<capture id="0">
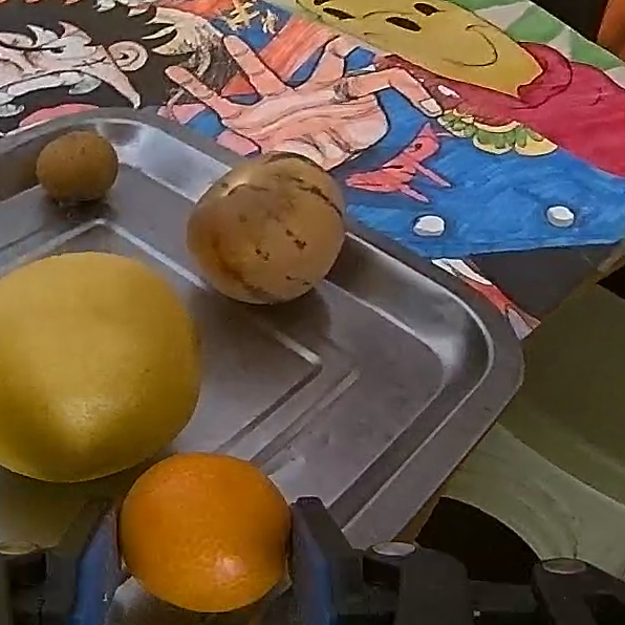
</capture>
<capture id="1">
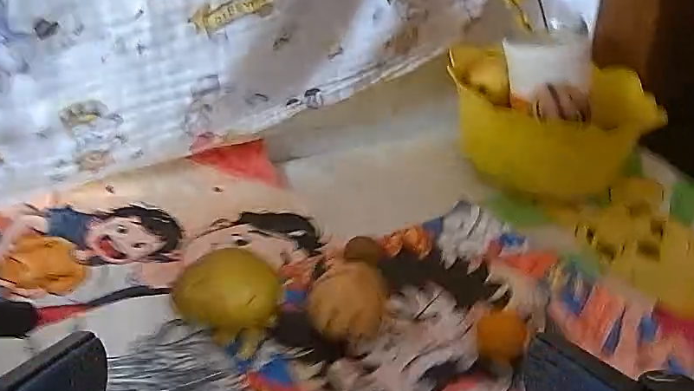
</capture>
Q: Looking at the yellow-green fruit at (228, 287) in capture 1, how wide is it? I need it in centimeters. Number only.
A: 6.7
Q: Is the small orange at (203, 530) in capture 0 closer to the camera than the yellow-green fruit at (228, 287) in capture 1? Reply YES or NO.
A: YES
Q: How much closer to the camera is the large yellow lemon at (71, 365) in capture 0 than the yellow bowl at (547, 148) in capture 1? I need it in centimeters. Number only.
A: 36.5
